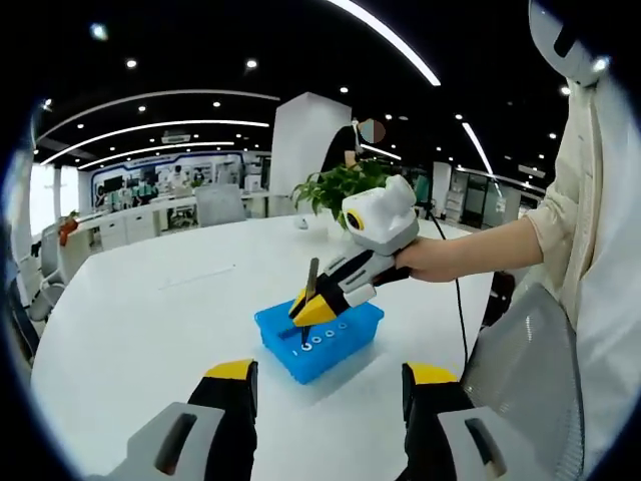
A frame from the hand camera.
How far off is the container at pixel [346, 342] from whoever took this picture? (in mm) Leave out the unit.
270

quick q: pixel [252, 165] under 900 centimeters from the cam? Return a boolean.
True

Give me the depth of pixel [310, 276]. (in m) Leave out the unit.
0.232

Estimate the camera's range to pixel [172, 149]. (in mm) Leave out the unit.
3441

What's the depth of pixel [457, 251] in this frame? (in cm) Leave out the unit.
21.8

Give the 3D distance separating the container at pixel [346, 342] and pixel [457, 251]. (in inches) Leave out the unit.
7.2

